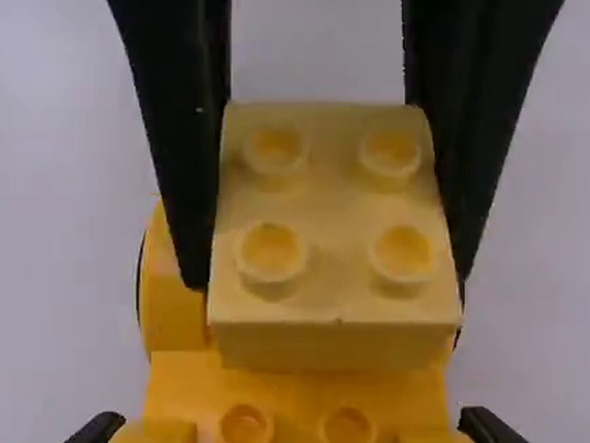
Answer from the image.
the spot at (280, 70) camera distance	7.1 in.
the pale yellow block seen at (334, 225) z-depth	2.9 in.
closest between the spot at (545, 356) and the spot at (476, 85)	The spot at (476, 85).
